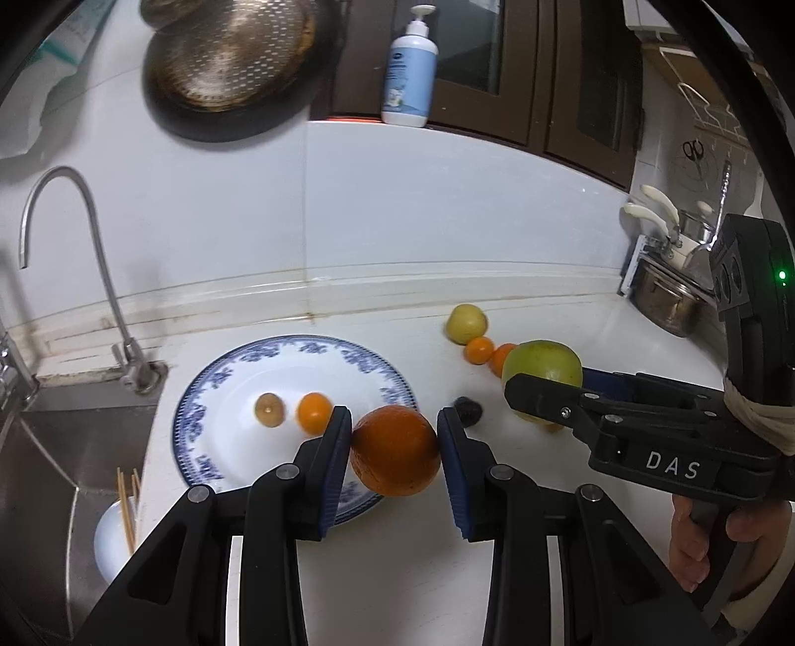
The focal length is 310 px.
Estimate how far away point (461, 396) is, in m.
0.29
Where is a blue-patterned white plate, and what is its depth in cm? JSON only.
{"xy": [224, 449], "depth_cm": 20.8}
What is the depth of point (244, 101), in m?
0.20
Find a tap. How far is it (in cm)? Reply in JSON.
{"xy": [139, 377], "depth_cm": 25.0}
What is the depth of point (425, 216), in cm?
37.7
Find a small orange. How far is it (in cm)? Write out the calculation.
Location: (313, 411)
Edges: (305, 432), (321, 393)
Size in the image = √((321 - 305)² + (432 - 393)²) = 42 px
Actual size ≈ 3.3 cm
Depth = focal length · actual size / size in the image = 310 · 3.3 / 42 = 24.4 cm
